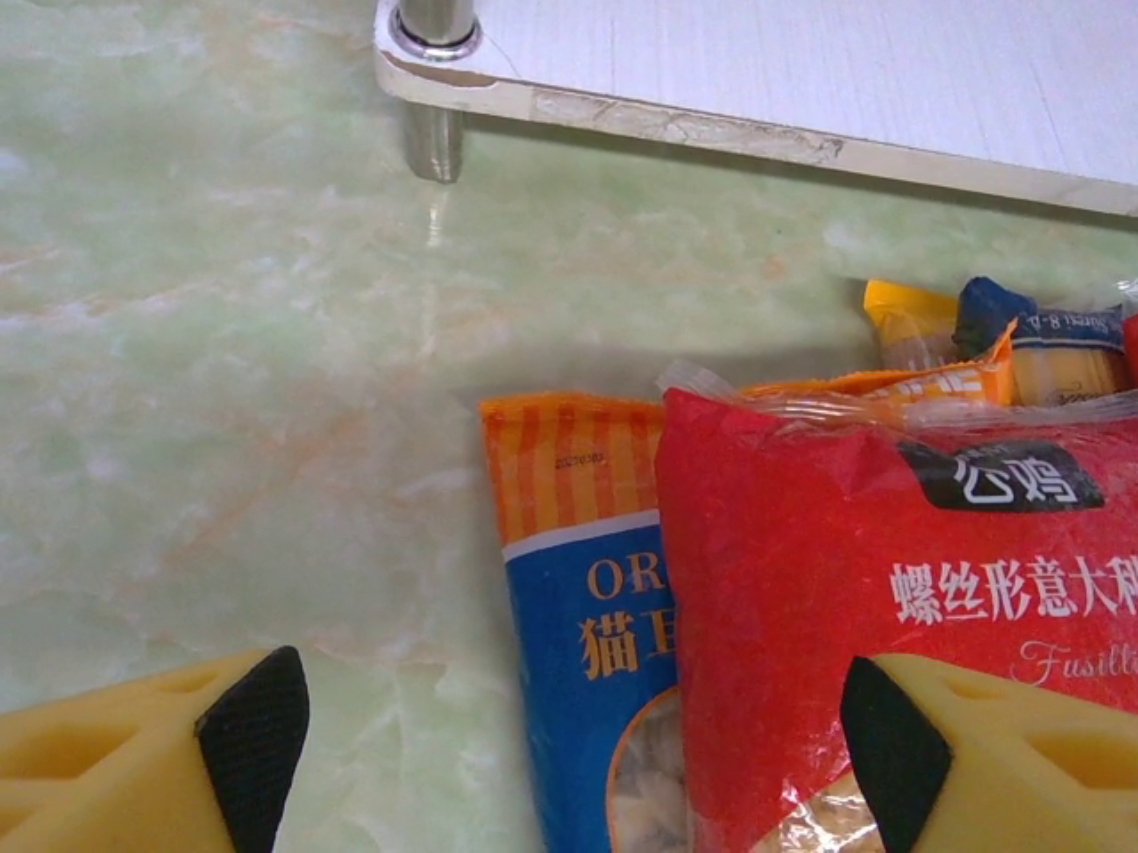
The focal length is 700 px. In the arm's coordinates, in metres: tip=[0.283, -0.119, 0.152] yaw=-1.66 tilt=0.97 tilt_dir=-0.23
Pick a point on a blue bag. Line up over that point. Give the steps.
Blue bag: pixel (578, 587)
Spot straight below the gripper: (488, 706)
Gap right in the picture: about 0.020 m
Gap up in the picture: about 0.029 m
Picture right, in the arm's axes = (cos(yaw), sin(yaw)) = (cos(-1.66), sin(-1.66)) = (-0.089, -0.996)
Picture up, in the arm's axes = (-sin(yaw), cos(yaw)) = (0.996, -0.089)
Move = gap right * picture right + gap up * picture up = 0.020 * (-0.089, -0.996) + 0.029 * (0.996, -0.089) = (0.027, -0.023) m
New position = tip + move = (0.283, -0.119) + (0.027, -0.023) = (0.310, -0.142) m
Distance to move = sqrt(0.027^2 + (-0.023)^2) = 0.035 m
Lined up before the move (within 0.02 m)? 0.035 >= 0.02, so no
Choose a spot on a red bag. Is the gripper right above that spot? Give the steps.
Red bag: pixel (854, 587)
Spot straight below the gripper: (488, 706)
Gap right in the picture: about 0.070 m
Gap up in the picture: about 0.020 m
Picture right, in the arm's axes = (cos(yaw), sin(yaw)) = (cos(-1.66), sin(-1.66)) = (-0.089, -0.996)
Picture up, in the arm's axes = (-sin(yaw), cos(yaw)) = (0.996, -0.089)
Move = gap right * picture right + gap up * picture up = 0.070 * (-0.089, -0.996) + 0.020 * (0.996, -0.089) = (0.014, -0.072) m
New position = tip + move = (0.283, -0.119) + (0.014, -0.072) = (0.297, -0.191) m
Distance to move = sqrt(0.014^2 + (-0.072)^2) = 0.073 m
Lined up (within 0.02 m)? 0.073 >= 0.02, so no
